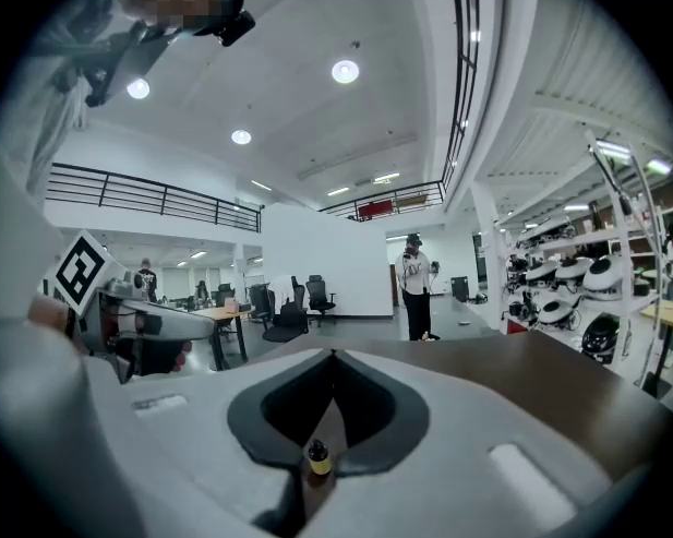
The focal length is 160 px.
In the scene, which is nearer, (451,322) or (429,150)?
(451,322)

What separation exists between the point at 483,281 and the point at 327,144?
285.35 inches

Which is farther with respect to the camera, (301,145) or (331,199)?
(331,199)

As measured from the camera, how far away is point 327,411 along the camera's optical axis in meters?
0.317

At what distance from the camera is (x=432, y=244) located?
494.9cm

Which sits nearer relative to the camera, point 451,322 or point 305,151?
point 451,322

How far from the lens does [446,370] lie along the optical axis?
1.319 feet

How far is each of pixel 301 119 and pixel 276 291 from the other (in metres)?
5.259

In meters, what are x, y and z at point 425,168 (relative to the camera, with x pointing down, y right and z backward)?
(-4.302, 3.826, -5.913)

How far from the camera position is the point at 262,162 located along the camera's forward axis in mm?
5377

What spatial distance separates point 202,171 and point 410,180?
8.966m

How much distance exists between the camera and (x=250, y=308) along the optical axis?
6.394ft

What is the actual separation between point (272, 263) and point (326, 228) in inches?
79.15

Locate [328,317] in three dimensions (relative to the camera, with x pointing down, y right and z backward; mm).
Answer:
(1220, -193, -4081)

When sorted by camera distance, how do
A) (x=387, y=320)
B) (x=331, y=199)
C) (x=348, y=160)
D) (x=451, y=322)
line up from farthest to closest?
(x=331, y=199), (x=348, y=160), (x=387, y=320), (x=451, y=322)

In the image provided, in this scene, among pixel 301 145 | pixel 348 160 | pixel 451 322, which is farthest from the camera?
pixel 348 160

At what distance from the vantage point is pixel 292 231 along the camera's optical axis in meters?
4.506

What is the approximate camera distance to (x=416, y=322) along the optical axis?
79.74 inches

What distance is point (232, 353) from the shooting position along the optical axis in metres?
2.244

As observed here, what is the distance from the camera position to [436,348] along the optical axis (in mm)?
555

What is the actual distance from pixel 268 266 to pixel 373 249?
315.9cm

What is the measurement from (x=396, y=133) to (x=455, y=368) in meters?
7.023

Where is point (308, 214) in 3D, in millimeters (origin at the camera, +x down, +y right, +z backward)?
(-1491, -772, -4335)
